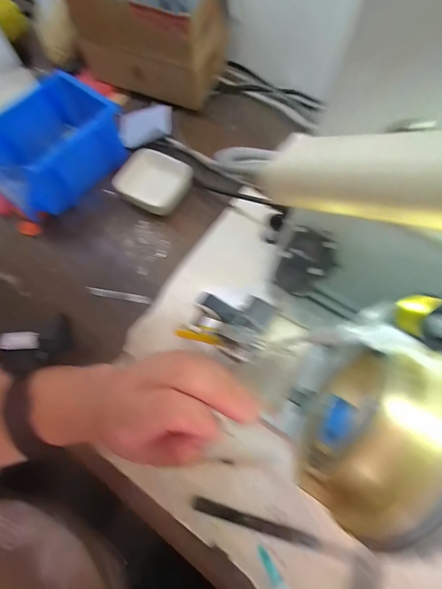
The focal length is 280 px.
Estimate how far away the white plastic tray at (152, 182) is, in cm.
39.4
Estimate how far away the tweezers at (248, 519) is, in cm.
27.2
